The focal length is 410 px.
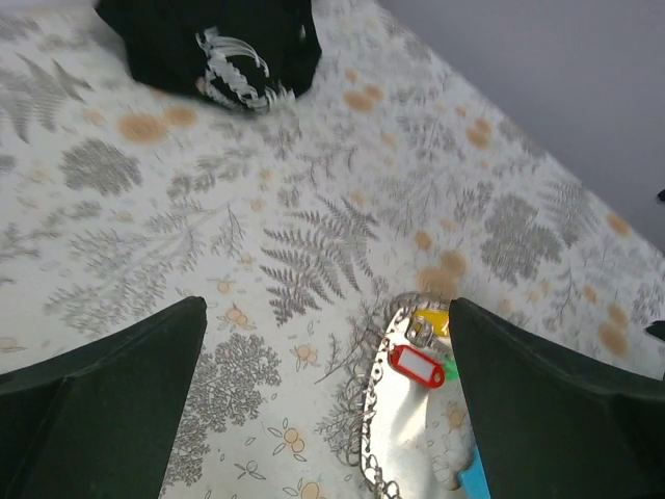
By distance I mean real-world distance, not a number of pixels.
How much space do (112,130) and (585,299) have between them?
52.0cm

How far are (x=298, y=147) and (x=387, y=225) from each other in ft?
0.408

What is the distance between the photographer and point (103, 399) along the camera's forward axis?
8.5 cm

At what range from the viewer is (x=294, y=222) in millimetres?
370

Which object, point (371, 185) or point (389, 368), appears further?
point (371, 185)

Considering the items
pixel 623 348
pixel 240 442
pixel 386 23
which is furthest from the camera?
pixel 386 23

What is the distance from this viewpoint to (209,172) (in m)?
0.367

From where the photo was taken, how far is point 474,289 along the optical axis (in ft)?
1.329

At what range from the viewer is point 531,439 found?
0.090m

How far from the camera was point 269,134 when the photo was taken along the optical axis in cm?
42.1

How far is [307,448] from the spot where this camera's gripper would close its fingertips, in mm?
165

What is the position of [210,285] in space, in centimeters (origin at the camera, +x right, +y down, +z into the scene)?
(-9.5, 2.3, 30.9)

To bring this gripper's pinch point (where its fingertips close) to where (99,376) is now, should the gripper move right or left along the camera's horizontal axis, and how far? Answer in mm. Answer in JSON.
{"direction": "left", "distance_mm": 45}

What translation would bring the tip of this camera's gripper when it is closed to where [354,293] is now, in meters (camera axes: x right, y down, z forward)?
(0.021, 0.015, 0.203)

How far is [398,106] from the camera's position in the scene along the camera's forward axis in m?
0.537

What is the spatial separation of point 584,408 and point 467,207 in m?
0.423

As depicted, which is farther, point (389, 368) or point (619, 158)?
point (619, 158)

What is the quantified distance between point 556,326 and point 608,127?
35.7 cm

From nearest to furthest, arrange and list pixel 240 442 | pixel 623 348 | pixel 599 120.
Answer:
1. pixel 240 442
2. pixel 623 348
3. pixel 599 120

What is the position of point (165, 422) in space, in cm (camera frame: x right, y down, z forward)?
(-4.9, 4.8, 11.6)

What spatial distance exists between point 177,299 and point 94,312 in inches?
2.10

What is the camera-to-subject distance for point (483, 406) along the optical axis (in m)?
0.117

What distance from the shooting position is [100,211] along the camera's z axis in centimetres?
30.9

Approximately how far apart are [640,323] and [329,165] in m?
0.407

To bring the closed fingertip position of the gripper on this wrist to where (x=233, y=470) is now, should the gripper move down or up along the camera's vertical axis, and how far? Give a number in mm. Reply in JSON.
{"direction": "down", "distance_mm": 115}

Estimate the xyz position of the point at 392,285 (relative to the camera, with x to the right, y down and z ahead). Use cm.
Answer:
(5.2, 2.8, 37.1)

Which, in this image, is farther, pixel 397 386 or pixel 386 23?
pixel 386 23
